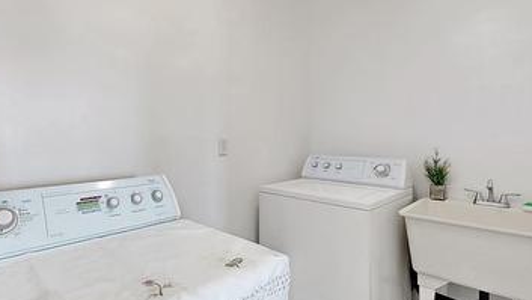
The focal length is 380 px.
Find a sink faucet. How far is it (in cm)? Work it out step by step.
Position in the image: (492, 196)
Edges: (466, 190), (519, 195)
Span in the image = √((519 - 466)² + (195 - 190)²) = 53 px
True span ≈ 20.5 cm
Distance from the camera = focal length · true span / span in the image = 380 · 20.5 / 53 = 147.0 cm
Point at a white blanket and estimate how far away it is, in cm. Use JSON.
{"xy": [112, 293], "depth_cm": 76.3}
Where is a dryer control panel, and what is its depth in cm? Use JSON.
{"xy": [50, 219], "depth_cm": 97.5}
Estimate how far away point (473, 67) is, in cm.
153.9
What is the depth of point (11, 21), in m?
1.065
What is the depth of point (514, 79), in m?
1.450
